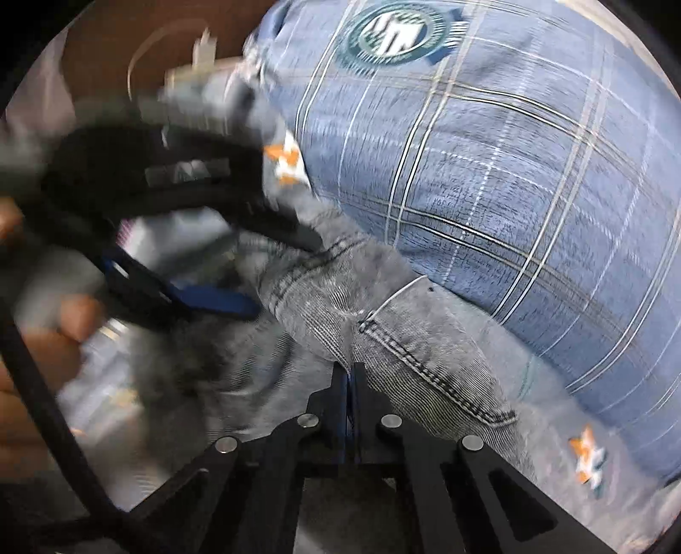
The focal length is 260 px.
Q1. Please tell me the depth of the point at (x=224, y=383) as seen from the camera. Use m.
A1. Roughly 0.137 metres.

Q2. is the point at (x=509, y=226) more distant from the lens than the point at (x=191, y=424)
Reply YES or NO.
A2. YES

Q3. I'd like the distance from the camera to the point at (x=236, y=370). Use m.
A3. 0.144 metres or so.

Q4. I'm wondering how far the point at (x=509, y=226) is from the point at (x=319, y=365). Use m.
A4. Close to 0.204 metres.

